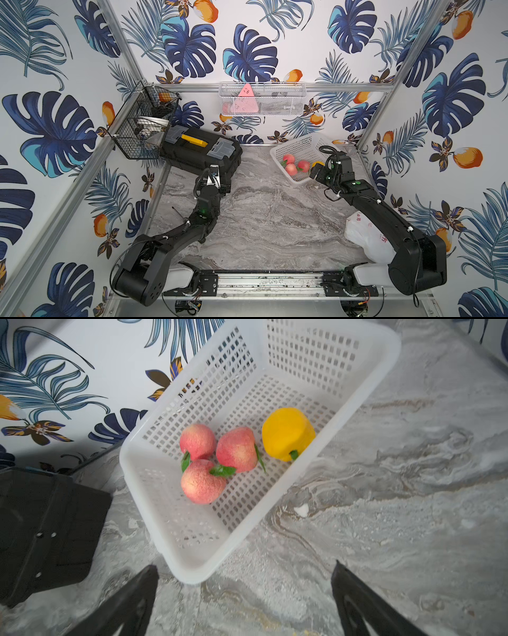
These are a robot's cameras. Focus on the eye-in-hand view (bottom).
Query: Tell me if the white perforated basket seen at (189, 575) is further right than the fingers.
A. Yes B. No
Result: B
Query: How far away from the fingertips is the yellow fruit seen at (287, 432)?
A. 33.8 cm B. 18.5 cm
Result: B
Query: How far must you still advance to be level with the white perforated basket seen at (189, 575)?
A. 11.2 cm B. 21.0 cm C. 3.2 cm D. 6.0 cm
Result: D
